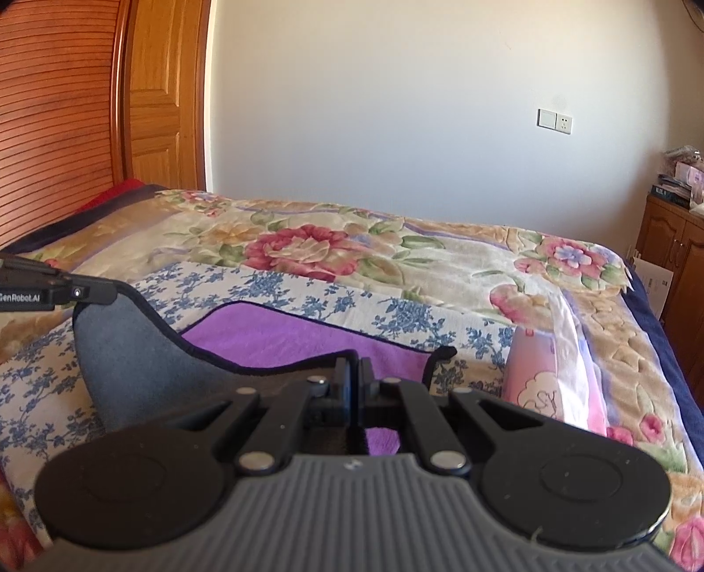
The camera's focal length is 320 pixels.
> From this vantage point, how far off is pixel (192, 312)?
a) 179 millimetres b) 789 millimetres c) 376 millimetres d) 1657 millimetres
c)
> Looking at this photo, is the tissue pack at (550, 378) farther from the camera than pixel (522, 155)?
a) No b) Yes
a)
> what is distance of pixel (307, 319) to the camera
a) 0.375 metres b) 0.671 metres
a)
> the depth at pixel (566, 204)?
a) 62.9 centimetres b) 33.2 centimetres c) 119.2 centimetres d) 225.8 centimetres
c)
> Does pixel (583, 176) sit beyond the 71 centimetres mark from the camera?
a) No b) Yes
b)
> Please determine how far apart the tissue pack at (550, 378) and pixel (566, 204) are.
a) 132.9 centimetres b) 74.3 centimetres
a)
